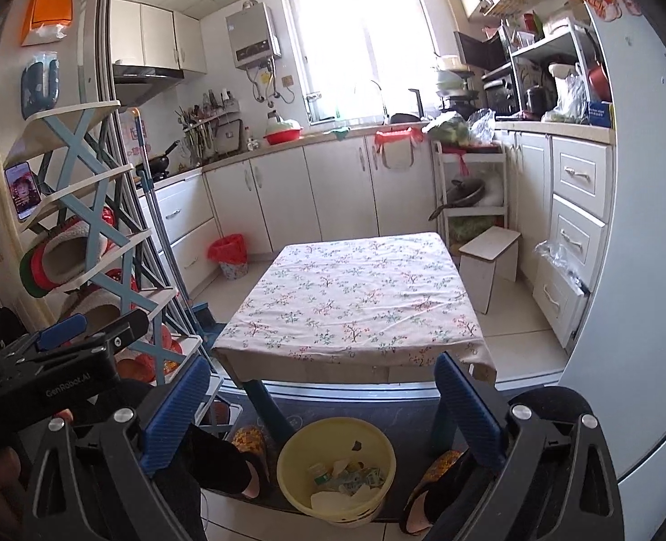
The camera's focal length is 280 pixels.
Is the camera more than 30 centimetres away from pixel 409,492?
Yes.
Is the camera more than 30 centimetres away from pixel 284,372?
Yes.
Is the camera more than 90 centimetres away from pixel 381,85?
Yes.
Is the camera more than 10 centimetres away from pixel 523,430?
No.
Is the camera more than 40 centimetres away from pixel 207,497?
Yes.
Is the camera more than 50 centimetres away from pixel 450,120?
Yes.
